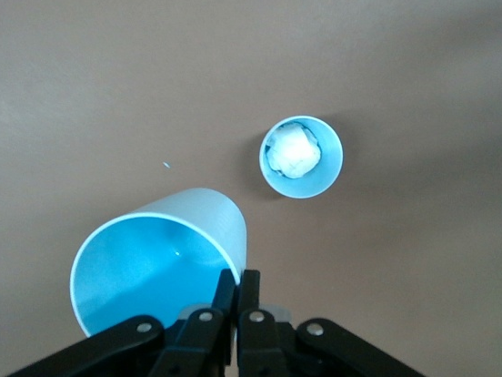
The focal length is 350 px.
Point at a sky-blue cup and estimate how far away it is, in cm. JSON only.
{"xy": [155, 266], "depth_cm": 20.5}
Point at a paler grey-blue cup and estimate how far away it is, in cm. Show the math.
Position in the image: (330, 158)
Endpoints: (260, 153), (341, 160)
Span in the image = √((341 − 260)² + (160 − 153)²) = 81 px
Actual span ≈ 8.5 cm
Depth = focal length × actual span / span in the image = 350 × 8.5 / 81 = 36.7 cm
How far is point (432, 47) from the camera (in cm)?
39.0
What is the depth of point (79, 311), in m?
0.15
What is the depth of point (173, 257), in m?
0.22
